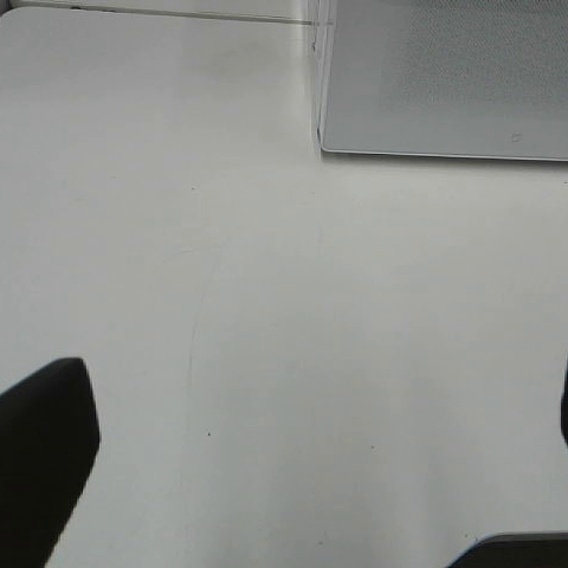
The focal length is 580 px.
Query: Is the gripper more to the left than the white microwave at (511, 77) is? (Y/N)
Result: Y
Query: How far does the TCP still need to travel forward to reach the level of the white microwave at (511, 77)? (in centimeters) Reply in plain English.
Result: Projected onto the approach axis, the distance from the fingertips to the white microwave at (511, 77) comes to 40.7 centimeters.
